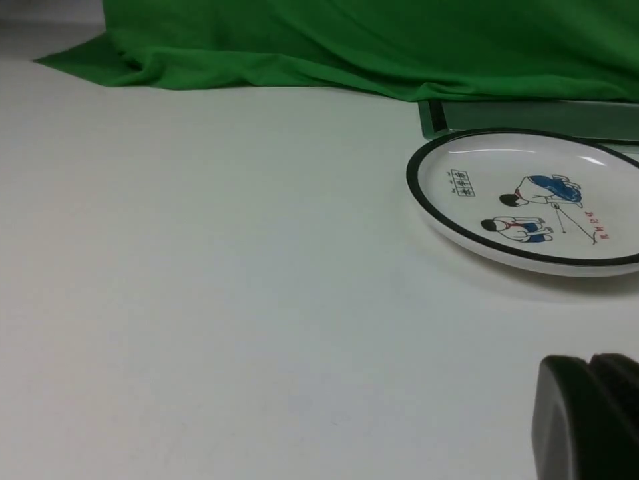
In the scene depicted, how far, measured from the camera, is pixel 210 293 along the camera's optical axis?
0.352 metres

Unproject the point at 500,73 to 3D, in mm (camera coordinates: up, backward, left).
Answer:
(169, -607, -185)

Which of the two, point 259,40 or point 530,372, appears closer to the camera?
point 530,372

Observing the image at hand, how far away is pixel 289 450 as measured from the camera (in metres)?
0.264

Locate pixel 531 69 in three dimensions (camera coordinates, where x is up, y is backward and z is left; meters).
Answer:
(0.173, -0.603, -0.215)

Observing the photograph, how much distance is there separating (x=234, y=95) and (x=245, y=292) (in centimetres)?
30.5

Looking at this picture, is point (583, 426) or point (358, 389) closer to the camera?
point (583, 426)

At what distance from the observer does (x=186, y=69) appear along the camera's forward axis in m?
0.607

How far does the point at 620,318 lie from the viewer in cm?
33.6

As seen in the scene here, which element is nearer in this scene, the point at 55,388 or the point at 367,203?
the point at 55,388

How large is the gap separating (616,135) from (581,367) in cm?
50.3

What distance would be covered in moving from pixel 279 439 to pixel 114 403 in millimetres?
80

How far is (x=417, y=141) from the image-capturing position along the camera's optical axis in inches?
20.68

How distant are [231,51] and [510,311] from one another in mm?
417

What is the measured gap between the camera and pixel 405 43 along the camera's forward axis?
1.971ft

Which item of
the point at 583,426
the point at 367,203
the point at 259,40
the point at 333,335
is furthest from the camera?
the point at 259,40

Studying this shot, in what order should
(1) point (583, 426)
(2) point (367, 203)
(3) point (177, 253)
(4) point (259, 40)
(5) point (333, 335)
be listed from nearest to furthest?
(1) point (583, 426) < (5) point (333, 335) < (3) point (177, 253) < (2) point (367, 203) < (4) point (259, 40)

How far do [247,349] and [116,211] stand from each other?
167 millimetres

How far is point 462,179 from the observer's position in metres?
0.457

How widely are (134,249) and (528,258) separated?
0.794 feet

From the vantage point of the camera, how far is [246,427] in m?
0.274

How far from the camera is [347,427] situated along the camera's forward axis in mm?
274

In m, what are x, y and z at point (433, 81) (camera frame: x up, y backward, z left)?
(0.159, -0.599, -0.114)
